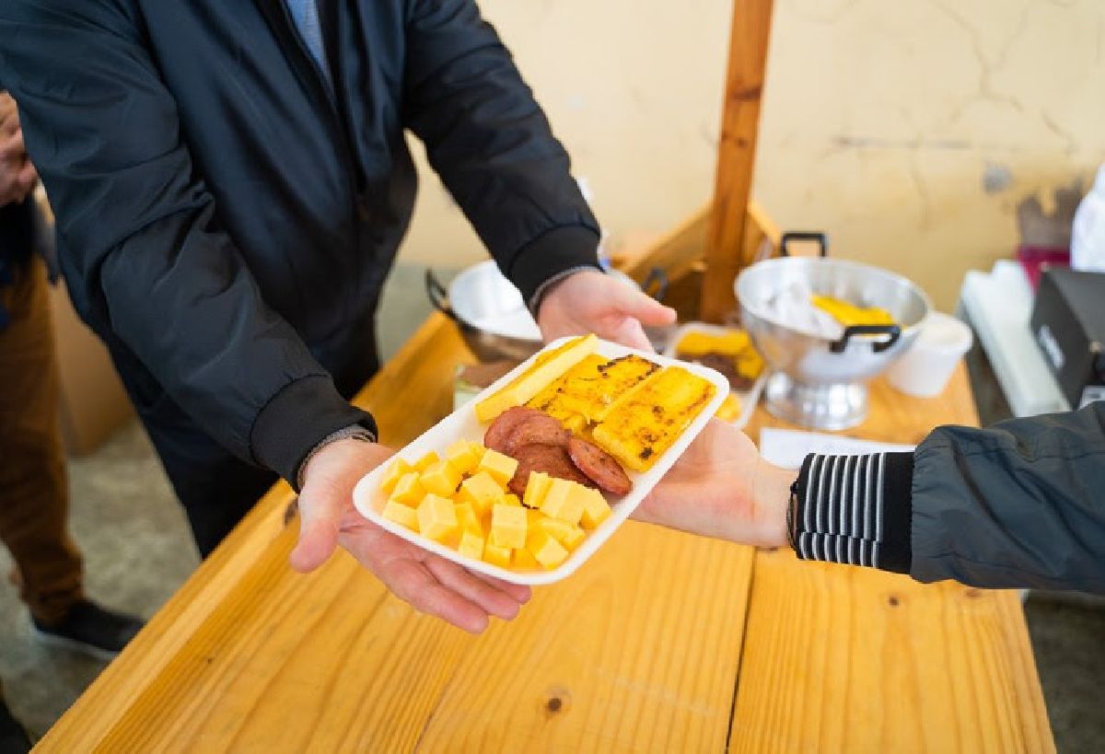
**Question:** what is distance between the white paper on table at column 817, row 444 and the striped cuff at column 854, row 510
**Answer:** 25 cm

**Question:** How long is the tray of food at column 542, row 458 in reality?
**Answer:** 23 cm

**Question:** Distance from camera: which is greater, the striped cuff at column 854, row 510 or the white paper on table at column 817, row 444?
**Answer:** The white paper on table

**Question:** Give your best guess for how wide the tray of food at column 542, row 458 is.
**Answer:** 12 cm

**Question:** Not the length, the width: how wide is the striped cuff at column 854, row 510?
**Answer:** 7 cm

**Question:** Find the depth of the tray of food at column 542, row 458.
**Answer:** 69 cm

